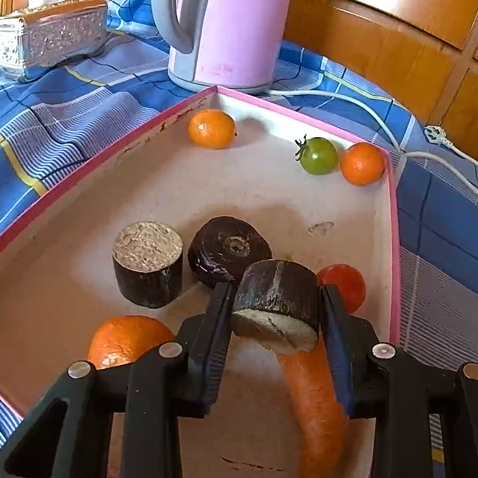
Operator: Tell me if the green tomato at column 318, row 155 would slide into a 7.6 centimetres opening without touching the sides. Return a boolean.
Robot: True
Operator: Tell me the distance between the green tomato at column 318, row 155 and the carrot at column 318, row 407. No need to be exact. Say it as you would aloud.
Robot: Nineteen centimetres
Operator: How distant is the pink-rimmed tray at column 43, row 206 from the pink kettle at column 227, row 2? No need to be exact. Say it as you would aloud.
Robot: Twenty-seven centimetres
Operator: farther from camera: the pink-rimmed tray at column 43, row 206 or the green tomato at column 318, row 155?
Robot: The green tomato
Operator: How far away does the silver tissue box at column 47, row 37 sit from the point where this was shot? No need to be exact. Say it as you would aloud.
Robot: Twenty-eight centimetres
